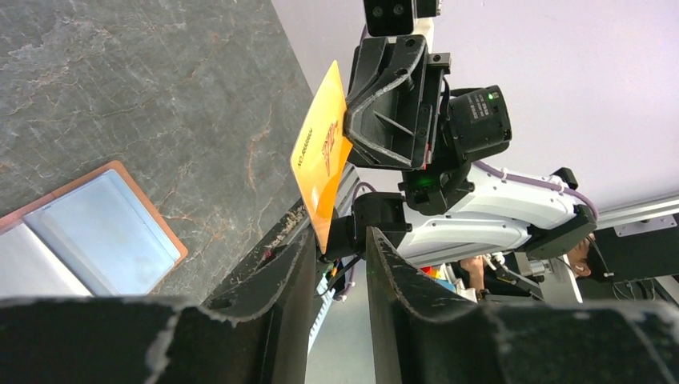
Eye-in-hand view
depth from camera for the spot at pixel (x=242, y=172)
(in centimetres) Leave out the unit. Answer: 45
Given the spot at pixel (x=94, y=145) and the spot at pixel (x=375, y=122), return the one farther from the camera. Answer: spot at pixel (x=94, y=145)
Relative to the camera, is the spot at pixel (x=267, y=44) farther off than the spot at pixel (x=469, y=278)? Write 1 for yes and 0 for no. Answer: 0
